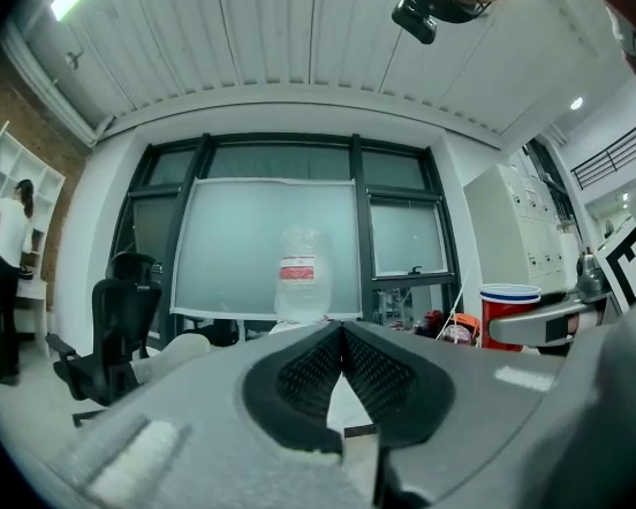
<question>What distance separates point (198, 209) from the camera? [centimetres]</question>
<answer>The depth is 142.5 cm.</answer>
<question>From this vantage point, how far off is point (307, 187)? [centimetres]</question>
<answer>It's about 151.3 cm away.</answer>
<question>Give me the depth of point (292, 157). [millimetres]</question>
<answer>Estimated at 1670 mm.</answer>
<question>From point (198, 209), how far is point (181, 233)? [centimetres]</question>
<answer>Just about 26.7 cm.</answer>
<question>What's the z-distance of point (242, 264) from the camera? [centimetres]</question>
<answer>I'd say 136.8 cm.</answer>
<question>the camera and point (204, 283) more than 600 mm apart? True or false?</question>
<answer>True.</answer>
